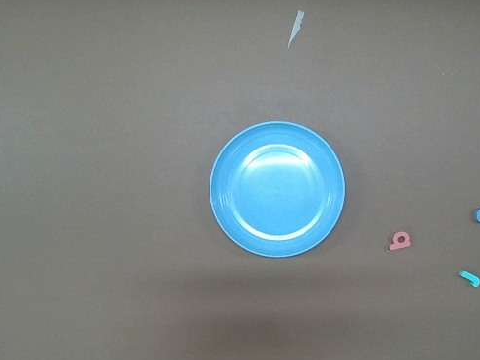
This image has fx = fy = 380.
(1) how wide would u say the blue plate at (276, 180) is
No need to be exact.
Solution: 8 in
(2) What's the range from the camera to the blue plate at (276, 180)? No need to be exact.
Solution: 23 in
